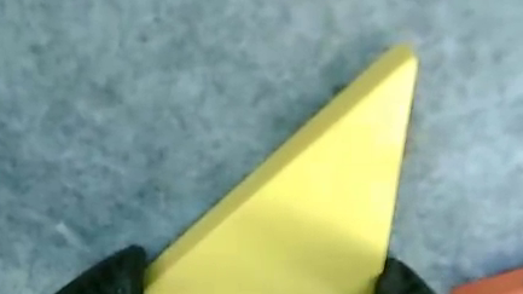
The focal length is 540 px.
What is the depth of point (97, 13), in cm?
9.8
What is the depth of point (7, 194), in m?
0.114
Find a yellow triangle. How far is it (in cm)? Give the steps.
Location: (267, 281)
Endpoints: (205, 214), (387, 246)
Size in pixels = √((387 - 205)² + (246 - 214)²) = 185 px
Real size ≈ 3.7 cm
Distance from the camera = focal length · real size / size in pixels = 540 · 3.7 / 185 = 10.8 cm
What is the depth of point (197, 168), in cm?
11.0
